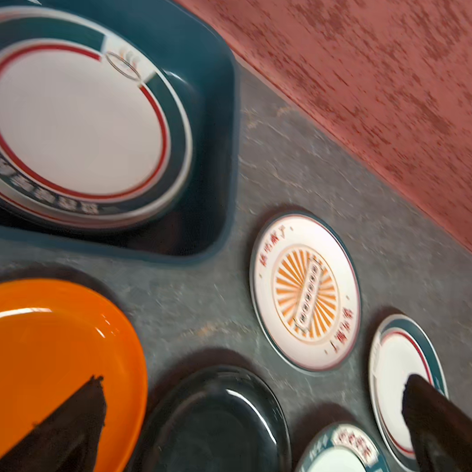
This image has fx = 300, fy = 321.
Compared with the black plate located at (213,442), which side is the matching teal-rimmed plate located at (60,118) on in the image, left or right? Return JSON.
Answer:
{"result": "left"}
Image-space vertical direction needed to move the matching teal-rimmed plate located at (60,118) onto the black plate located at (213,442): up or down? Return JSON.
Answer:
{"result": "down"}
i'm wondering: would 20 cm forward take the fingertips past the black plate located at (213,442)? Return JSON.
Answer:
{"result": true}
